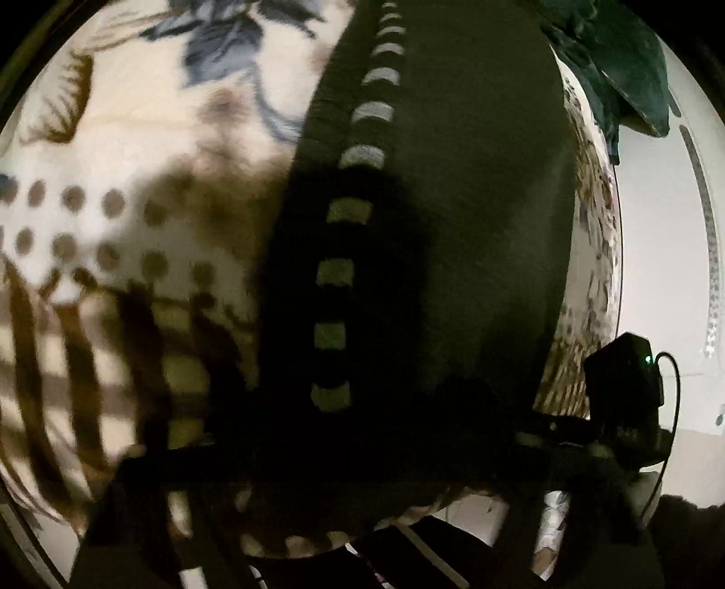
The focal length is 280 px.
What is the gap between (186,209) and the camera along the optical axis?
0.062 m

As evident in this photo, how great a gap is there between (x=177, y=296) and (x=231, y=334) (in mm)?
20

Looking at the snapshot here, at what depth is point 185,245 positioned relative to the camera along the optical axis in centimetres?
6.4

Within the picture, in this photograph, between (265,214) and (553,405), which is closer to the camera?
(265,214)

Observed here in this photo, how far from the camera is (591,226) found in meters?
0.238

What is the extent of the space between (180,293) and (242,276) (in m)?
0.019

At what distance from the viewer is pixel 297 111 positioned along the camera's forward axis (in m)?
0.075

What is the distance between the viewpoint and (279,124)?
73 mm

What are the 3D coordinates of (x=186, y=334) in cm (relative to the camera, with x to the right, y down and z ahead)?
(-5.0, 0.8, 6.6)

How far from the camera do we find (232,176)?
0.224 ft

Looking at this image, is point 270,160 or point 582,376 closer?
point 270,160

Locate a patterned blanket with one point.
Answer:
[136,149]

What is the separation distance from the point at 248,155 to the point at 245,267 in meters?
0.035

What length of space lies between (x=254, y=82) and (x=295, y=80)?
0.015 m

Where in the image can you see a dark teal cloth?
(625,68)

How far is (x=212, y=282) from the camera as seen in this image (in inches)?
2.74

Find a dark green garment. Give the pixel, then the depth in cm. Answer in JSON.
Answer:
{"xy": [476, 204], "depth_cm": 11.6}

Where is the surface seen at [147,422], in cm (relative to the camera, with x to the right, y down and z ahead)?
(-6.6, 3.5, 5.9)

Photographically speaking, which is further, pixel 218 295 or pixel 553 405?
pixel 553 405

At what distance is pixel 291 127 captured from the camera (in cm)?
7.5
